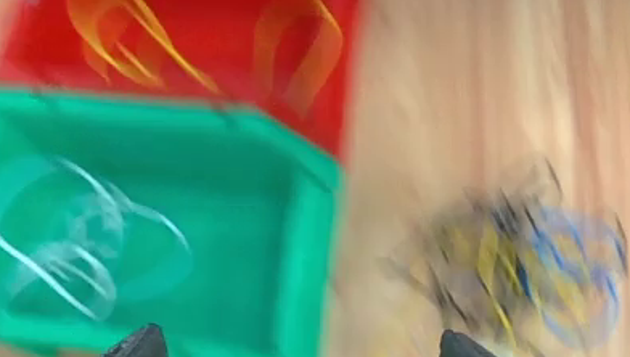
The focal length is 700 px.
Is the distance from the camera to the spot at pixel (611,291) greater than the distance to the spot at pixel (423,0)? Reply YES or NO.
NO
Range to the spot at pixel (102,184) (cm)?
39.2 cm
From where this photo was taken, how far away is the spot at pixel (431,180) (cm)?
39.8 cm
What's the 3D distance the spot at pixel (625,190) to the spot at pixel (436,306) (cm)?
12.6 cm
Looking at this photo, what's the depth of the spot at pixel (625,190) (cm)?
39.0 cm
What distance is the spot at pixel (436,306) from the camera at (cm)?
36.9 cm
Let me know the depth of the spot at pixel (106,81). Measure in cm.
34.1 cm
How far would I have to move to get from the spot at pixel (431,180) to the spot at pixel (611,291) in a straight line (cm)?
11.4 cm
